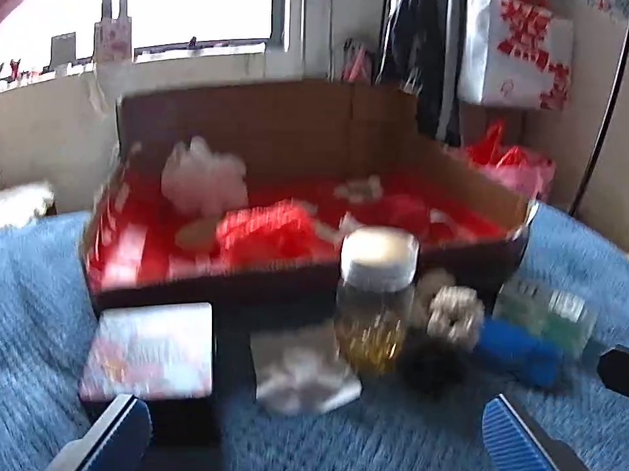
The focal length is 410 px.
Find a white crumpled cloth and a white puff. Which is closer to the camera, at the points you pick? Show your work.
White crumpled cloth: at (305, 378), depth ≈ 22.6 cm
White puff: at (202, 174), depth ≈ 37.6 cm
Depths: 22.6 < 37.6
Closer to the camera: white crumpled cloth
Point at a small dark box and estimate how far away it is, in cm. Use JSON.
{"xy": [153, 359], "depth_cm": 19.0}
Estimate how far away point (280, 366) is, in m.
0.23
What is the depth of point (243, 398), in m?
0.22
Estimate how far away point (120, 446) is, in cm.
8.7
